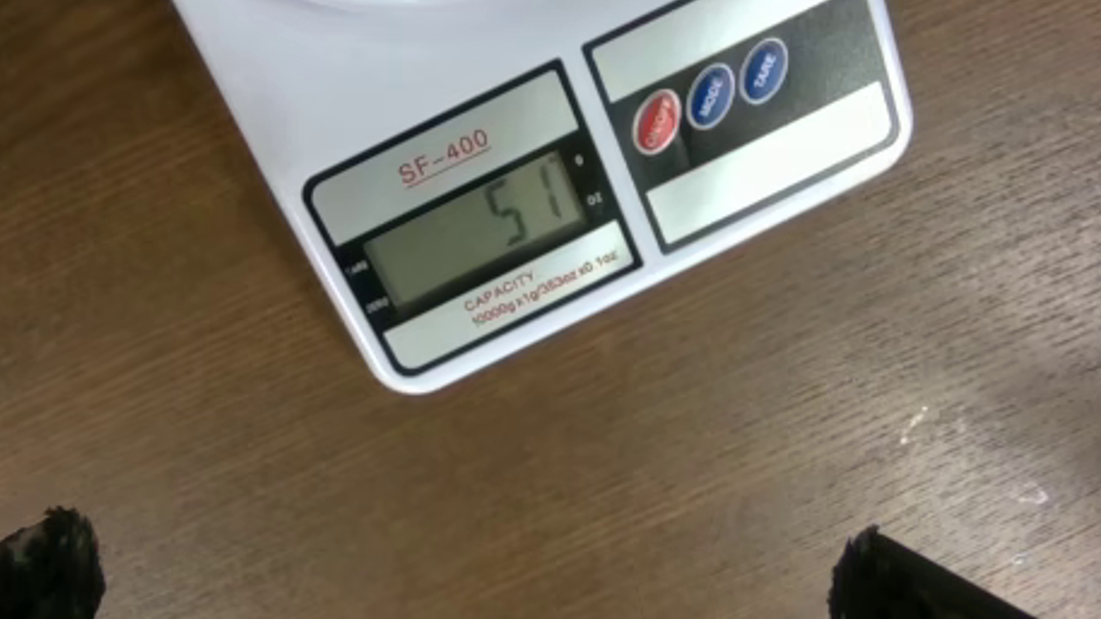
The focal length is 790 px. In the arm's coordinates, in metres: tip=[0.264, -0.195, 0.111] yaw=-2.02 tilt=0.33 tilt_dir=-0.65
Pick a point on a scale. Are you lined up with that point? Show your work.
Scale: at (557, 71)
Going straight down, the gripper lands at: (449, 373)
Error right in the image ≈ 0.024 m
Error up in the image ≈ 0.074 m
Image right, in the arm's axes = (cos(yaw), sin(yaw)) = (cos(-2.02), sin(-2.02)) = (-0.434, -0.901)
Image up, in the arm's axes = (-sin(yaw), cos(yaw)) = (0.901, -0.434)
Move = error right · image right + error up · image up = 0.024 · (-0.434, -0.901) + 0.074 · (0.901, -0.434) = (0.056, -0.054) m
New position = tip + move = (0.264, -0.195) + (0.056, -0.054) = (0.320, -0.249) m
Length of the move = √(0.056² + (-0.054)²) = 0.078 m
Lined up (within 0.02 m)? 0.078 ≥ 0.02, so no
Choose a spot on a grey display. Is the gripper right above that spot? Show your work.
Grey display: at (514, 210)
Going straight down, the gripper lands at: (449, 373)
Error right in the image ≈ 0.016 m
Error up in the image ≈ 0.041 m
Image right, in the arm's axes = (cos(yaw), sin(yaw)) = (cos(-2.02), sin(-2.02)) = (-0.434, -0.901)
Image up, in the arm's axes = (-sin(yaw), cos(yaw)) = (0.901, -0.434)
Move = error right · image right + error up · image up = 0.016 · (-0.434, -0.901) + 0.041 · (0.901, -0.434) = (0.030, -0.032) m
New position = tip + move = (0.264, -0.195) + (0.030, -0.032) = (0.294, -0.227) m
Length of the move = √(0.030² + (-0.032)²) = 0.044 m
Lined up (within 0.02 m)? 0.044 ≥ 0.02, so no
